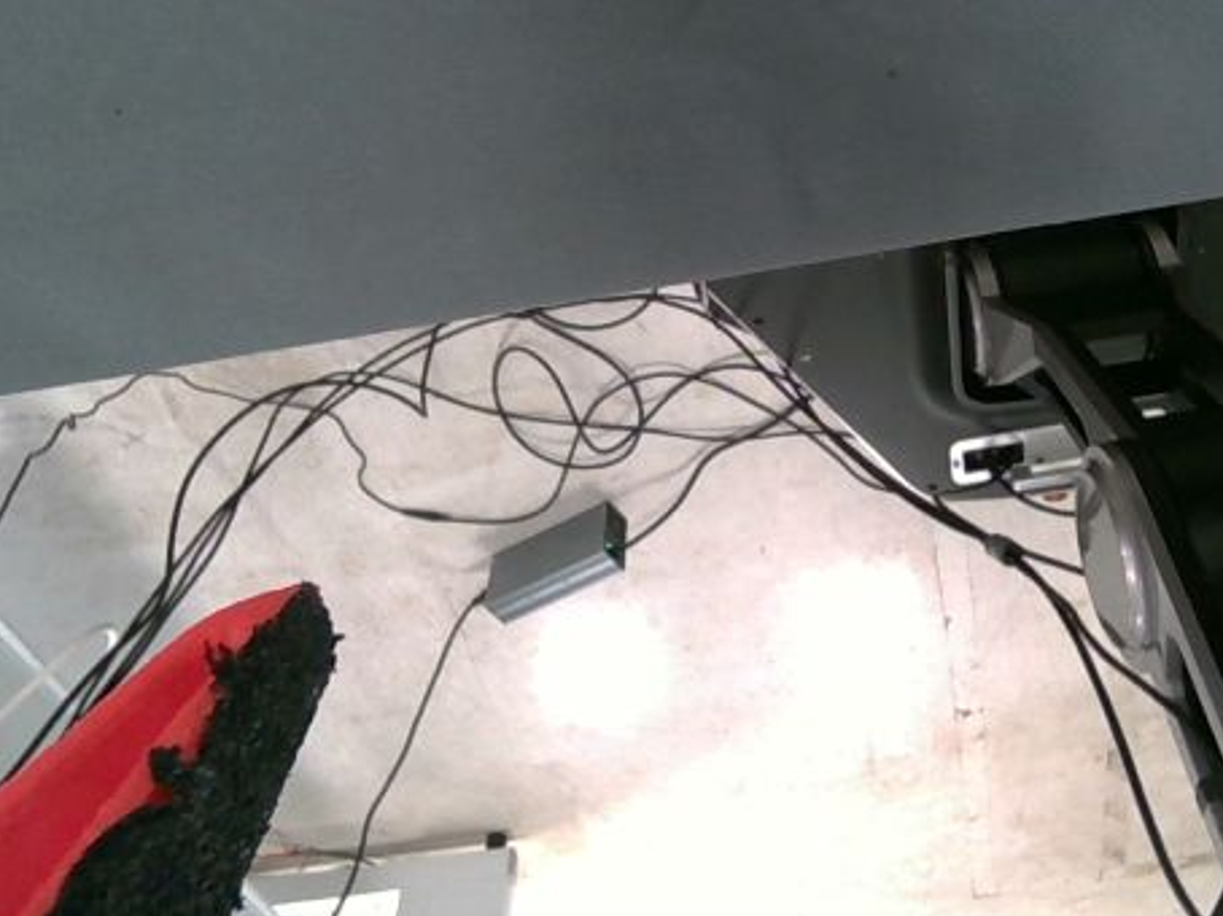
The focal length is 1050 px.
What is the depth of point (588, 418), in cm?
124.3
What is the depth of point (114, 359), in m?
0.240
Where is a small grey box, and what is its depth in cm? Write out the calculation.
Location: (550, 564)
Opposite edges: (482, 599), (626, 530)
Span in the image = sqrt((626 - 482)**2 + (599 - 530)**2) = 160 px
True span ~ 20.5 cm
Distance = focal length * true span / span in the image = 1050 * 20.5 / 160 = 134.5 cm
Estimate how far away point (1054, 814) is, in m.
1.720
